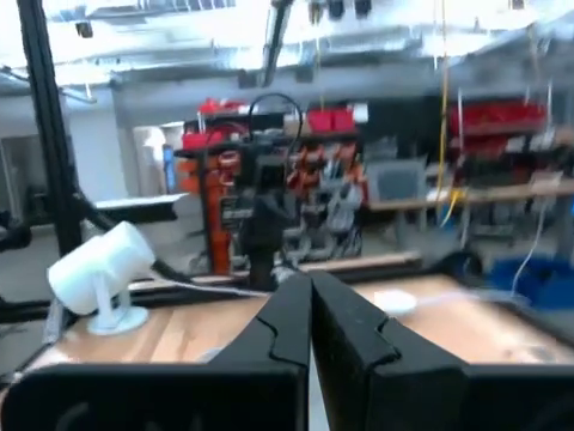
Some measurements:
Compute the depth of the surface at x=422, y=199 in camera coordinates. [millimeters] 2280
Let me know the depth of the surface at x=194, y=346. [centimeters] 57.5
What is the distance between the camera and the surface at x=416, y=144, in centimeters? 398.5
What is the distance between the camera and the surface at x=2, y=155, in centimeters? 423.0
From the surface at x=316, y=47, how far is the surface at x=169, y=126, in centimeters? 192.5
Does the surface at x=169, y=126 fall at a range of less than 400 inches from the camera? yes
